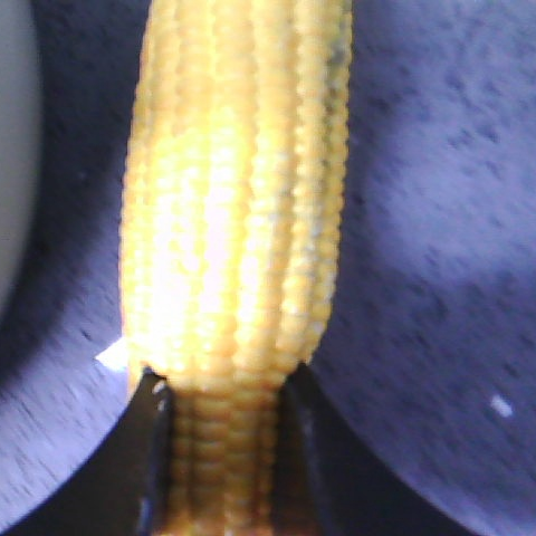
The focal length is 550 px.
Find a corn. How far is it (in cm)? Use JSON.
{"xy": [232, 200], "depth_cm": 9.6}
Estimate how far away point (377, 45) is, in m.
0.138
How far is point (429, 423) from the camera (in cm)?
13.7
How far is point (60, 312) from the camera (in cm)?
16.4
